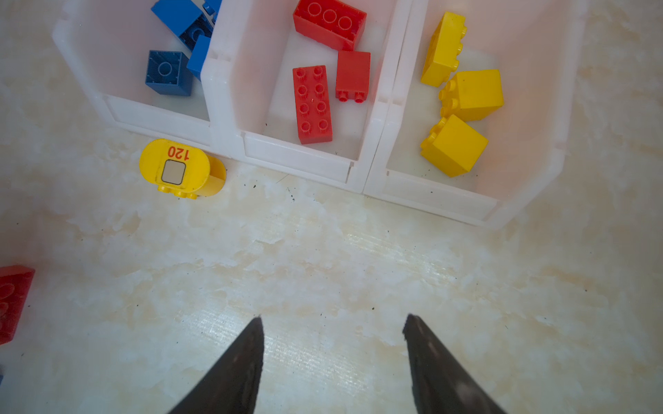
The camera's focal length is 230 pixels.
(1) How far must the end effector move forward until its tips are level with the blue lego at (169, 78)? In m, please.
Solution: Around 0.183 metres to go.
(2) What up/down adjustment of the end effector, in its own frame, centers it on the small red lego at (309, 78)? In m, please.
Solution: Move 0.083 metres up.
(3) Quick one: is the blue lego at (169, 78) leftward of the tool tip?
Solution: Yes.
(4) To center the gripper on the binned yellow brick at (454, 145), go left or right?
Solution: Confirmed: right.
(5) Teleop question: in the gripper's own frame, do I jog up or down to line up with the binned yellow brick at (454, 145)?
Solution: Move the gripper up.
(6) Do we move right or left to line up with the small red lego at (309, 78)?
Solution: For the small red lego at (309, 78), it's left.
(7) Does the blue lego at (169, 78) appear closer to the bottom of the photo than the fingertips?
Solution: No.
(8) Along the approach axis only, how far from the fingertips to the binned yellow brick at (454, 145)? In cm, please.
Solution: Still 13.4 centimetres.
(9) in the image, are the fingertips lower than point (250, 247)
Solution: Yes.
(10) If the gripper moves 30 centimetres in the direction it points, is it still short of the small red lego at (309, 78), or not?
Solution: No.
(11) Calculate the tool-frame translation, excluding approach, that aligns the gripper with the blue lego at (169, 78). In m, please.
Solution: You'd move 0.153 metres left and 0.083 metres up.
